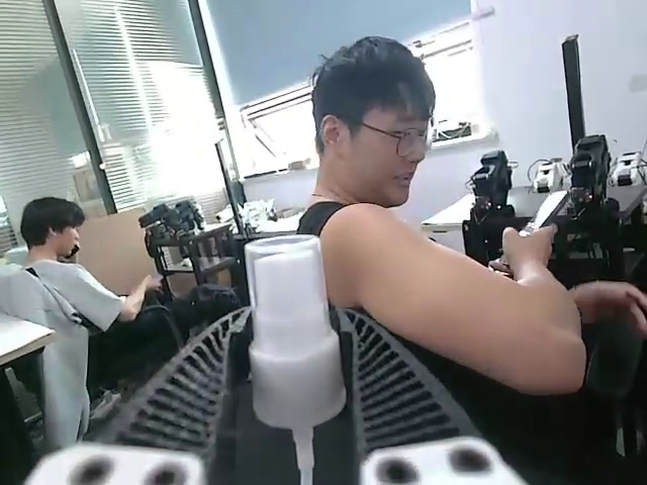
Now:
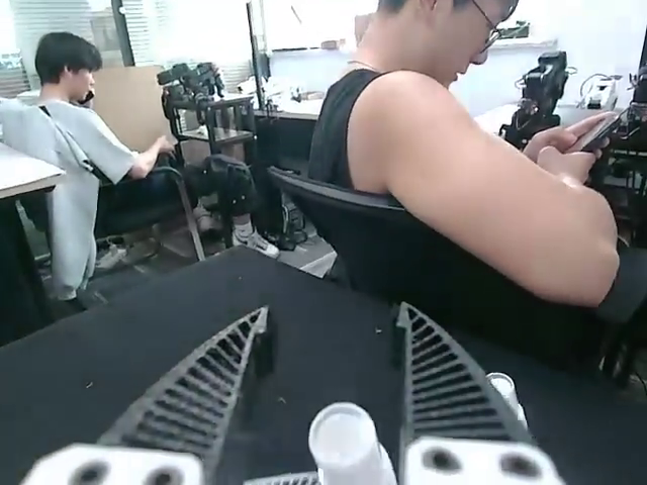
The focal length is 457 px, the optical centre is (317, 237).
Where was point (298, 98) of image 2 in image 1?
[274, 217]
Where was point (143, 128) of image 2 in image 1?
[128, 271]
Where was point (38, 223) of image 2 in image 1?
[29, 385]
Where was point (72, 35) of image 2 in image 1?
[54, 199]
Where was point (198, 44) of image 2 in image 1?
[175, 184]
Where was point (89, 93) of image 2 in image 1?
[74, 247]
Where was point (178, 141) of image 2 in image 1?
[164, 277]
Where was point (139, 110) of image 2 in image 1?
[123, 253]
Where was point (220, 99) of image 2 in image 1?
[201, 232]
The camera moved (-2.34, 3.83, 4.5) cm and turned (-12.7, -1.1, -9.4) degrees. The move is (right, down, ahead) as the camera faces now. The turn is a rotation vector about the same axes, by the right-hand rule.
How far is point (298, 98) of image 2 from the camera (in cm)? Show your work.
Match in image 1: (274, 217)
Lens distortion: small
Without the rotation = (274, 217) rotated by (12.7, 1.1, 9.4) degrees = (294, 107)
Parallax in y = 107 - 98 = 9 px, too small to triangulate
Depth ~ 265.0 cm
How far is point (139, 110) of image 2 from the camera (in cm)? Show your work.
Match in image 1: (123, 253)
Lens distortion: small
Without the rotation = (123, 253) rotated by (12.7, 1.1, 9.4) degrees = (137, 119)
Parallax in y = 119 - 110 = 9 px, too small to triangulate
Depth ~ 238.4 cm
